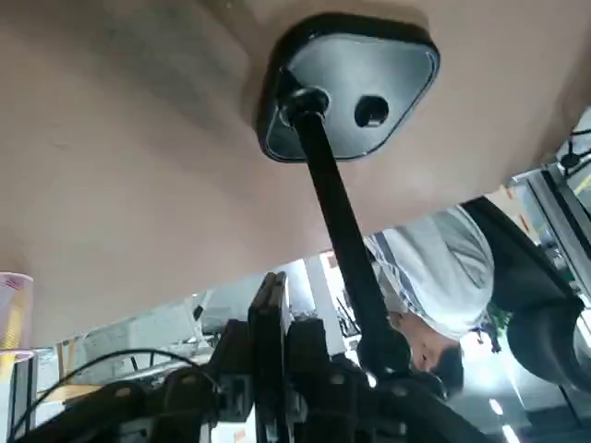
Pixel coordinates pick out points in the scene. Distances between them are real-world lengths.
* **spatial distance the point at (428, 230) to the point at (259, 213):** 437 millimeters
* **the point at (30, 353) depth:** 423 millimeters
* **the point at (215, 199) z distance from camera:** 385 millimeters
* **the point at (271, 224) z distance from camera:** 486 millimeters
